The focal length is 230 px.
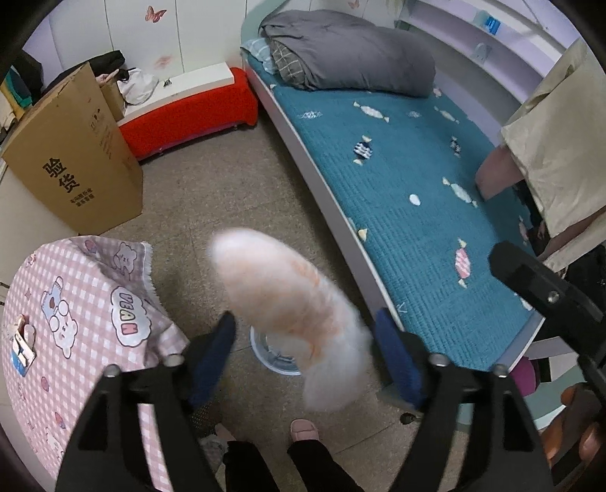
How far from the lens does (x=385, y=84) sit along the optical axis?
86.6cm

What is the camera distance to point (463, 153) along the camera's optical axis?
32.79 inches

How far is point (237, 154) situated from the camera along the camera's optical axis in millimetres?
1204

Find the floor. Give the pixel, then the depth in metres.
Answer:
(235,182), 1.132 metres

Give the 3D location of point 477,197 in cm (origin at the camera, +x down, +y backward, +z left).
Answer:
(-22.3, -72.9, -69.4)

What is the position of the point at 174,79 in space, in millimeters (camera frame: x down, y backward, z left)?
(-1028, -920, 773)

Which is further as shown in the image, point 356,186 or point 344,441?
point 344,441

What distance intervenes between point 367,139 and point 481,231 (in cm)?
53.8

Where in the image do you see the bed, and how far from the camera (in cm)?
[409, 182], 70.0 cm

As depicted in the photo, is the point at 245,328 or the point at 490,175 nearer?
the point at 490,175

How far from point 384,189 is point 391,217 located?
0.345 feet

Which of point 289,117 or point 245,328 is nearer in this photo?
point 289,117

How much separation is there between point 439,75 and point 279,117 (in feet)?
4.08

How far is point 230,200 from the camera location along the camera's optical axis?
1089 millimetres

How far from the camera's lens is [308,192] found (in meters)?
1.15

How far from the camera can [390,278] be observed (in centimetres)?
56.7

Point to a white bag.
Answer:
(288,303)

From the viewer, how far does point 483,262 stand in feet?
2.01

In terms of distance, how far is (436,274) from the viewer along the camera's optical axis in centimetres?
57.6

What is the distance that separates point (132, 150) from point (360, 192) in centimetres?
124.4
